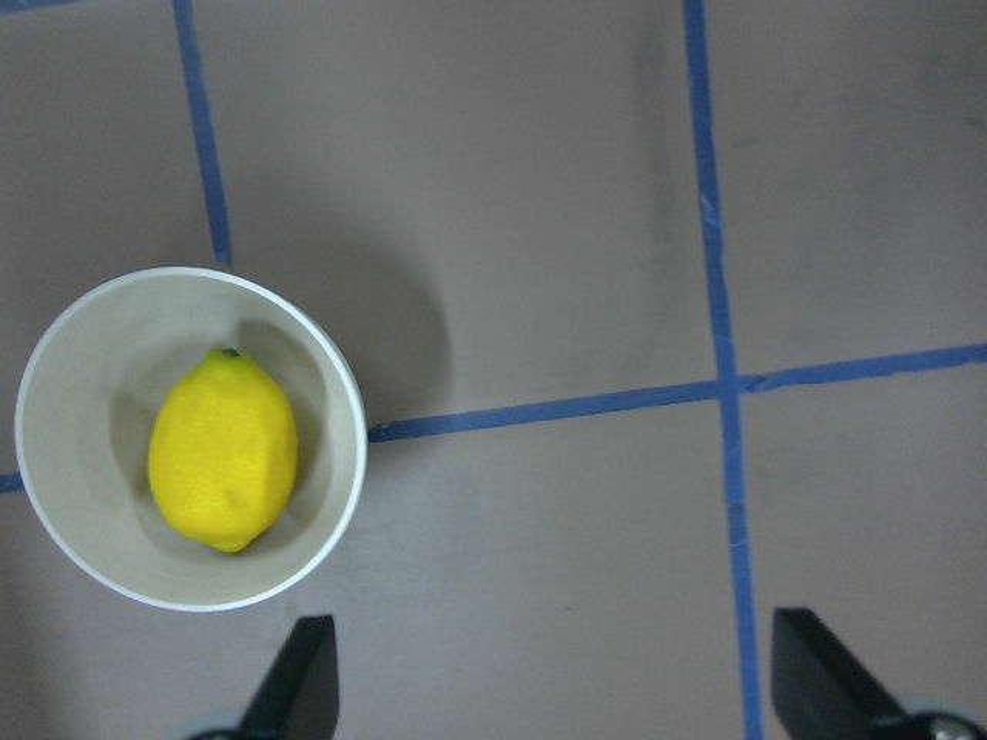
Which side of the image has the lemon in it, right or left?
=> left
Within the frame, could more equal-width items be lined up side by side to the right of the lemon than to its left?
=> yes
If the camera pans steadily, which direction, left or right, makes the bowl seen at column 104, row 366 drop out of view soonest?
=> right
